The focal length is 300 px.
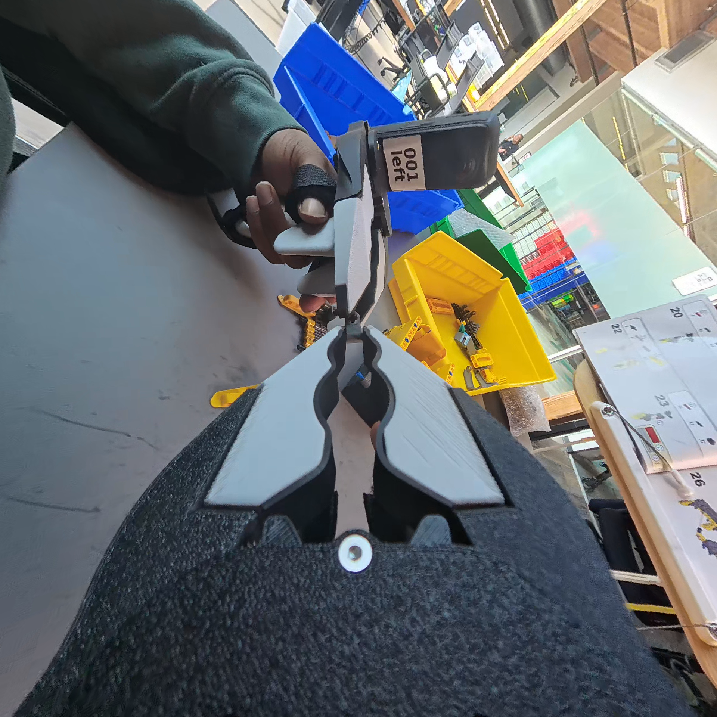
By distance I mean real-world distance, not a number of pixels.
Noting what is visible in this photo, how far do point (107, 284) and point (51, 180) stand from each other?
0.075m

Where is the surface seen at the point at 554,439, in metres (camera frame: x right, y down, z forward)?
(2.090, 0.865, 3.203)

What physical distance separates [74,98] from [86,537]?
28.1 centimetres

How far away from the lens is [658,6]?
3.769 m

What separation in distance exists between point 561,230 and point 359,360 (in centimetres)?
547.0

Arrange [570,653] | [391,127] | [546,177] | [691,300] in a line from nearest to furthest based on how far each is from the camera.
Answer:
[570,653], [391,127], [691,300], [546,177]

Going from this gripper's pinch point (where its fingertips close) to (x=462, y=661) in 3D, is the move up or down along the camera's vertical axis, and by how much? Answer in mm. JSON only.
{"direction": "down", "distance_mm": 55}

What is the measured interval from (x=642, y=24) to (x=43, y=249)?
298.14 inches

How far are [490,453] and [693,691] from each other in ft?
6.936

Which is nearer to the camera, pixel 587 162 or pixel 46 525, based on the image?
pixel 46 525

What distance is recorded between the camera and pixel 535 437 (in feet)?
6.546

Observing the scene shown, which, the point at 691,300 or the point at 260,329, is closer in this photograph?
the point at 260,329

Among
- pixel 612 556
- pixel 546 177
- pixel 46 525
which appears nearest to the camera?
pixel 46 525

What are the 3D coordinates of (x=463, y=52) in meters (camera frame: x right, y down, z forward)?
(1.420, -4.133, 4.063)

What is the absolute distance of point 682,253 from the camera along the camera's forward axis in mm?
3373

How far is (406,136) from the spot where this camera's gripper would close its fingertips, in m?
0.161

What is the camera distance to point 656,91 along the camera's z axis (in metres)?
3.868

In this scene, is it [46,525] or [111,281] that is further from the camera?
[111,281]

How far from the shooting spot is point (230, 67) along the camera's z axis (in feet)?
0.665

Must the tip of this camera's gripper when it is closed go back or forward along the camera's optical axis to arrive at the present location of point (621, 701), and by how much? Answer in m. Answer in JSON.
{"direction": "back", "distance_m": 0.115}

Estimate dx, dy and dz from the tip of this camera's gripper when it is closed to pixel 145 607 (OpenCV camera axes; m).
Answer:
(-0.032, 0.052, -0.107)

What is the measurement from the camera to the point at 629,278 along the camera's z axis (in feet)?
11.998

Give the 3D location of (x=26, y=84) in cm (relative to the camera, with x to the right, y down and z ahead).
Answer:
(-22.9, -18.9, 20.7)

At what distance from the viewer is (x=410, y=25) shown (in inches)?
78.99

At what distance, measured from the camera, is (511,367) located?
57.0cm

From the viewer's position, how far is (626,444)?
12.29 inches

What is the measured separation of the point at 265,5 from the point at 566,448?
489.3 cm
